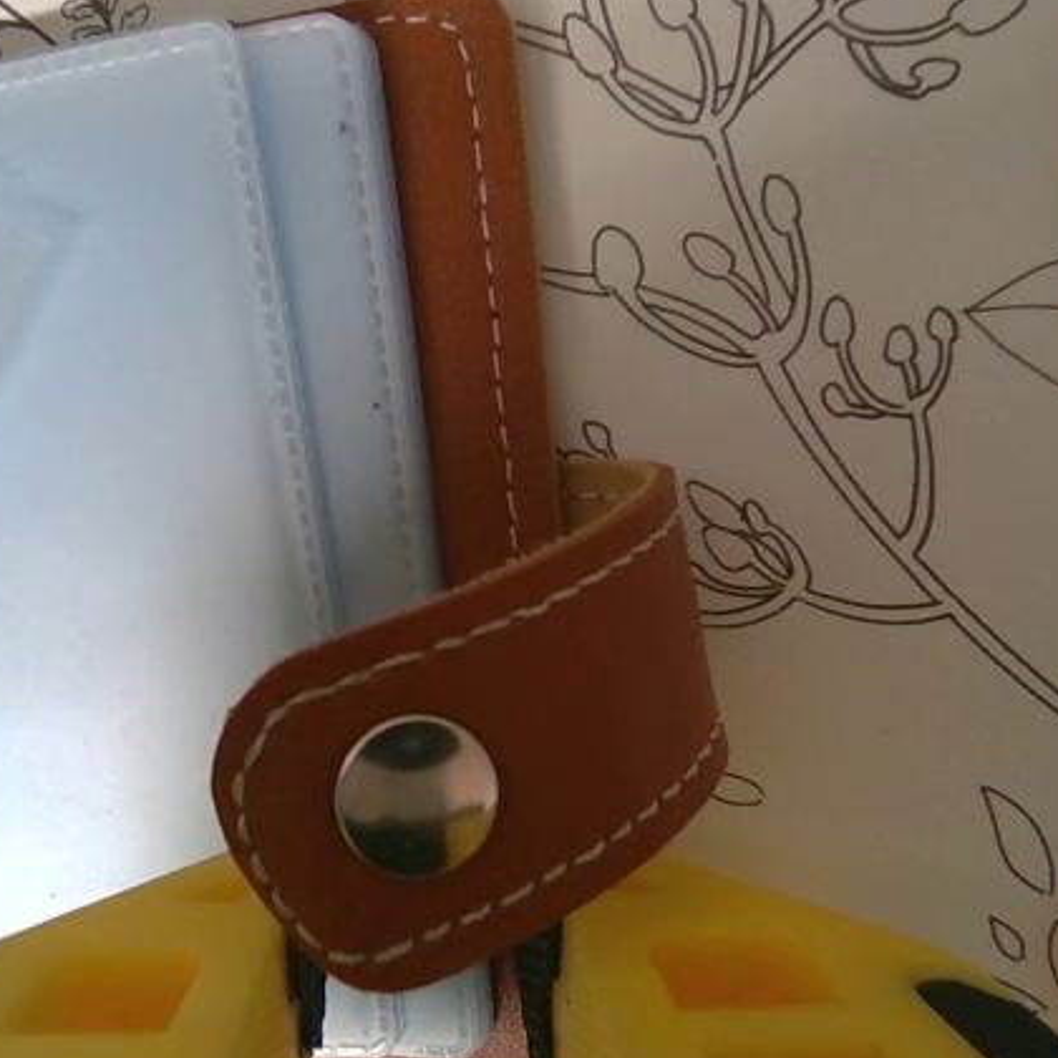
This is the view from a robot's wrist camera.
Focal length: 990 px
Q1. how long the snap strap at pixel (472, 779) is in cm? Round it.
A1. around 4 centimetres

